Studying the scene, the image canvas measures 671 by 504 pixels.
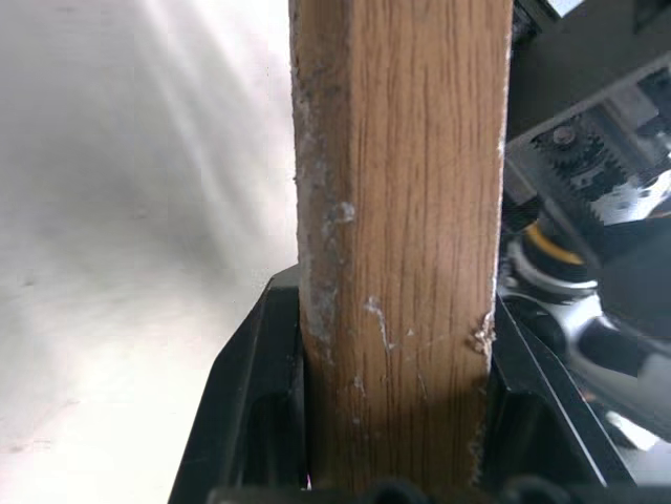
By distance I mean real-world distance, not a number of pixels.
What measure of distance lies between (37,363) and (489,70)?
154mm

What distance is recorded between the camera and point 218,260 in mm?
205

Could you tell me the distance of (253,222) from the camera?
22.9cm

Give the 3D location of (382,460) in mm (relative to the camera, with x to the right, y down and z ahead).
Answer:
(7, 31, 61)

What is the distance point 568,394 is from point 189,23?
0.249 metres

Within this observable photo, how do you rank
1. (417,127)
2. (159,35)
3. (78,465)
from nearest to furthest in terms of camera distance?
(417,127)
(78,465)
(159,35)

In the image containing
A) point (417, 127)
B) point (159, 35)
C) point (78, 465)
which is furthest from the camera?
point (159, 35)

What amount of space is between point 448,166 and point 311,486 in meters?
0.053

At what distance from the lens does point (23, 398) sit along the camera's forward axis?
0.128m

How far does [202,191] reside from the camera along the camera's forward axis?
20.6cm

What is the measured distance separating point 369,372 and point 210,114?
19.9 centimetres

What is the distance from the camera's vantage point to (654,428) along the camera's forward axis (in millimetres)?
252

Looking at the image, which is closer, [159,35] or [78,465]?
[78,465]

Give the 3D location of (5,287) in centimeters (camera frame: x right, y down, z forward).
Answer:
(-10.6, 1.1, 13.2)

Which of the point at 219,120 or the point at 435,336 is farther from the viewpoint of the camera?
the point at 219,120

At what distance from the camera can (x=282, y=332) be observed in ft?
0.222

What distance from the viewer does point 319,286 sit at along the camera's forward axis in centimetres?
5.9

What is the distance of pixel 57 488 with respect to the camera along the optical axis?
12.8 cm

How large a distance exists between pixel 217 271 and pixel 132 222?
4.6cm

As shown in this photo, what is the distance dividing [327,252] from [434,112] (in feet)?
0.077

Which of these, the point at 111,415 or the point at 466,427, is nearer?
the point at 466,427

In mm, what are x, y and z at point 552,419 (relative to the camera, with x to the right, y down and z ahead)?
(30, 23, 56)

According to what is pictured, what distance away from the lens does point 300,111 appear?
0.059 metres
